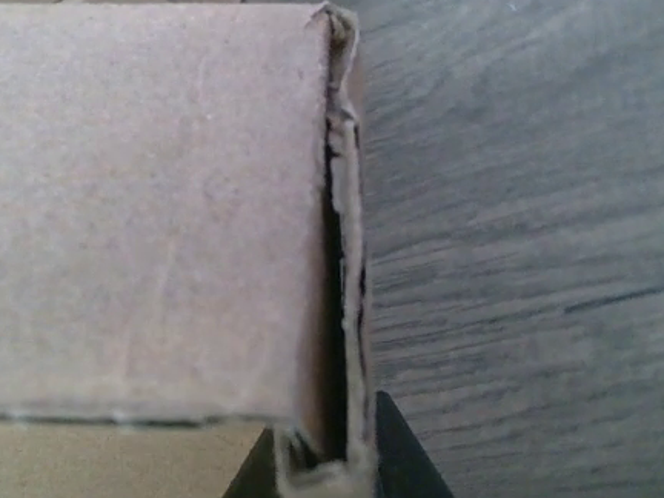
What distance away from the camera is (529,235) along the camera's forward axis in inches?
7.01

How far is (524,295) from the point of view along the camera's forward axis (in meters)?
0.172

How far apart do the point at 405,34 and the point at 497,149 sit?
72 millimetres

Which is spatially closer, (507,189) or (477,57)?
(507,189)

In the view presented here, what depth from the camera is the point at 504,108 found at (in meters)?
0.200

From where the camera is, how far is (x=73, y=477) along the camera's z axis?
0.421ft

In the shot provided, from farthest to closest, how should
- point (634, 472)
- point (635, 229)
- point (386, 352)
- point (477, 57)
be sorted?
point (477, 57) > point (386, 352) > point (635, 229) > point (634, 472)

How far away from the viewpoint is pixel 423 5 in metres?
0.239

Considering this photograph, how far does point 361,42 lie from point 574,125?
10.0cm

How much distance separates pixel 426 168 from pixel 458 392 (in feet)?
0.251

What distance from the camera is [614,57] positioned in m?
0.188

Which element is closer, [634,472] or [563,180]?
[634,472]

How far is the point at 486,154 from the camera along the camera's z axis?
197 mm

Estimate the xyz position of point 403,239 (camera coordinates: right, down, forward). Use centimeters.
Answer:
(2.4, -0.3, 19.8)

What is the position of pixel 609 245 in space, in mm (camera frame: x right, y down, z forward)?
(77, -1, 166)

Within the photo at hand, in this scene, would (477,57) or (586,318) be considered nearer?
(586,318)

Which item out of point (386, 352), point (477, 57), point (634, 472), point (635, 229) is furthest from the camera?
point (477, 57)

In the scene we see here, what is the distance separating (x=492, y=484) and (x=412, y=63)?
0.150m

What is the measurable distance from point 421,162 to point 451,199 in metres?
0.019

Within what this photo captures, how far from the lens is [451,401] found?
0.170 meters

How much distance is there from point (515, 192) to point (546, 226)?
0.015 meters

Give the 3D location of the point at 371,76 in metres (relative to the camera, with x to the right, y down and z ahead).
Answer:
(0.016, -0.069, 0.236)

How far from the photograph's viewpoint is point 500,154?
0.637 ft
